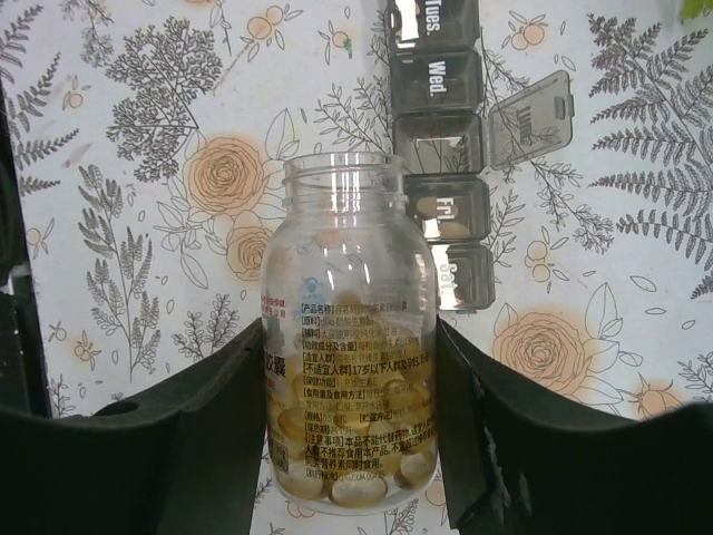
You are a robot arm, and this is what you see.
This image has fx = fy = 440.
Q: Between the spot at x=567, y=420 and the spot at x=388, y=125, what's closest to the camera? Tell me briefly.
A: The spot at x=567, y=420.
Q: Estimate the real-world distance between the spot at x=429, y=415 and the spot at x=536, y=219. Answer in a sentence.
A: They're about 4.8 in apart.
Q: Give me the range from the camera to the spot at x=430, y=427. Answer in a sentence.
A: Its depth is about 4.7 in.
Q: Could you check if the spot at x=165, y=168 is closer to the camera than 6 in?
A: No.
Q: How much is the distance from the spot at x=515, y=156 to the spot at x=567, y=420? Tell me briefly.
A: Looks like 5.1 in.
